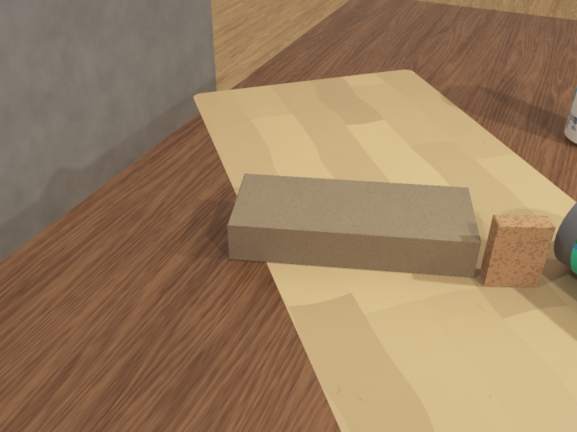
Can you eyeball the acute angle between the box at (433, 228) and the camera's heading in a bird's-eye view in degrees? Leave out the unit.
84
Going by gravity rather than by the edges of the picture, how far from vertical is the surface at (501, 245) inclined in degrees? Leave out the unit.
0
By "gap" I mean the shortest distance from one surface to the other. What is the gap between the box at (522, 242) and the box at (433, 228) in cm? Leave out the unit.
0.5
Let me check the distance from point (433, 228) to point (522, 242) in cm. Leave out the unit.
5.8
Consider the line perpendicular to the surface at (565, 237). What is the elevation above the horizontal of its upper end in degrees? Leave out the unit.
6
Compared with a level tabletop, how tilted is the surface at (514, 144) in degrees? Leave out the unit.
0
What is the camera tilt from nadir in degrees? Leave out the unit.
55
